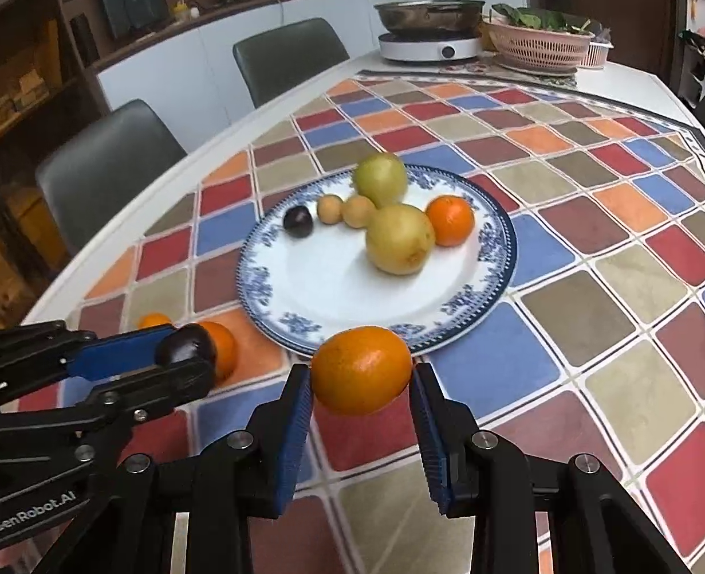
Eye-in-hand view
**Question:** I want to know how far the spot at <87, 135> is from the camera. [mm]
**Answer:** 641 millimeters

**Question:** How far from the camera would you say the spot at <362, 192> is in mm?
**Answer:** 296 millimeters

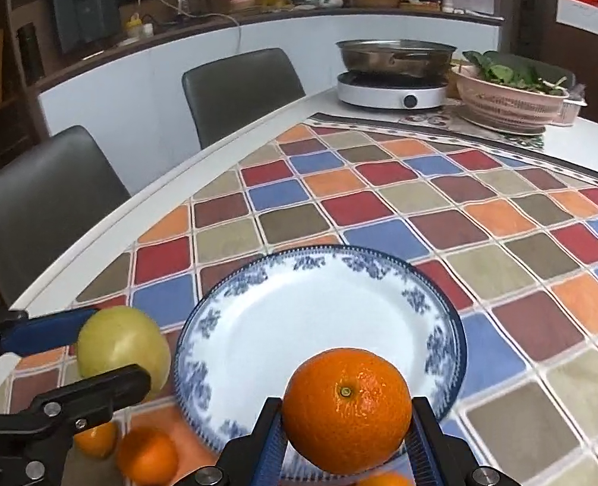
**Question:** I want to know how far the spot at <510, 37> is from the camera. [mm]
**Answer:** 1560 millimeters

**Question:** How far from the camera would you say the spot at <378, 6> is in mm?
**Answer:** 1699 millimeters

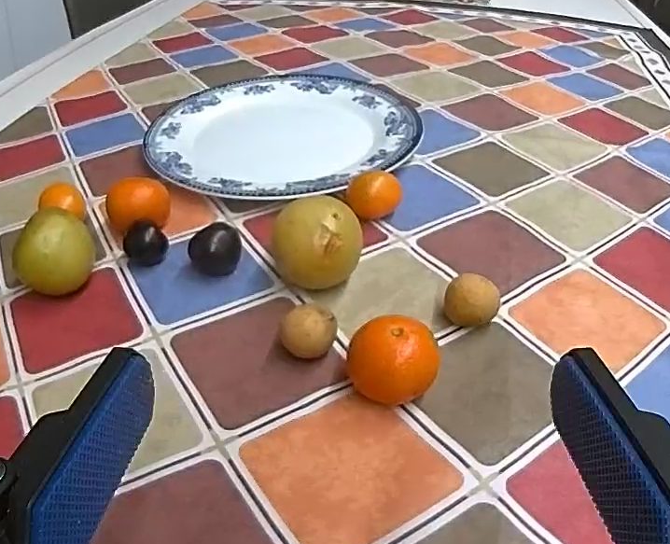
**Question:** I want to know how far the spot at <528, 324> is from the camera. [mm]
**Answer:** 290 millimeters

**Question:** How far from the camera would you say the spot at <128, 503> is in mm?
**Answer:** 211 millimeters

